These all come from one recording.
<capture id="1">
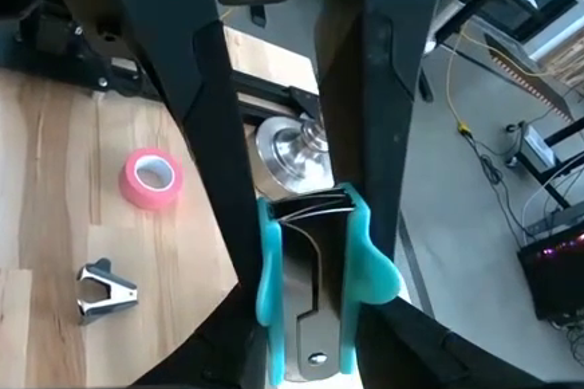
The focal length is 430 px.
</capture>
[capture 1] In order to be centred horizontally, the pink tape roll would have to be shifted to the right.
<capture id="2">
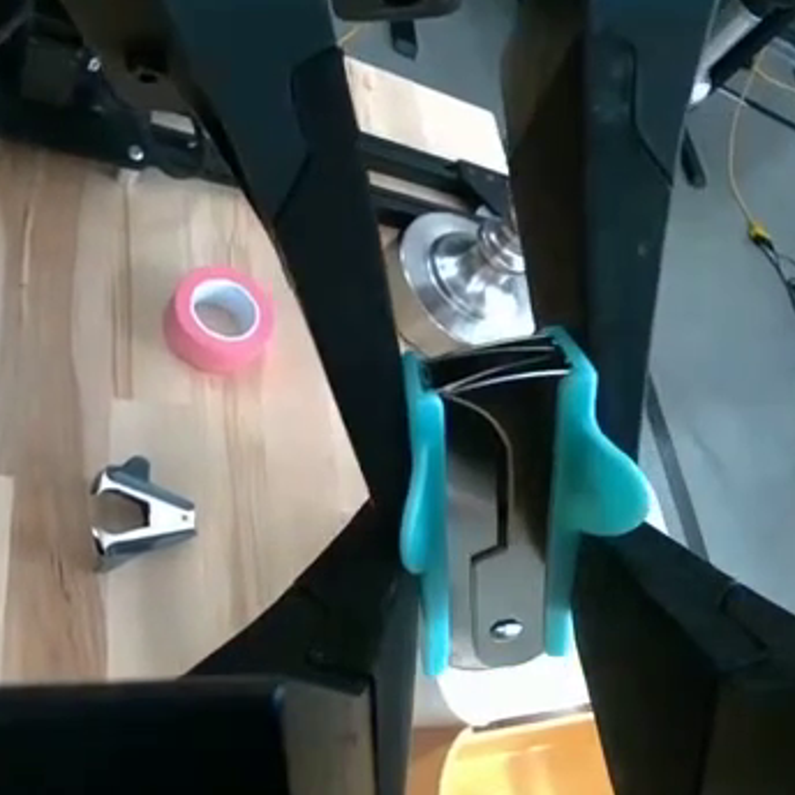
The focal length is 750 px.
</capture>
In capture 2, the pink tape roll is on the left.
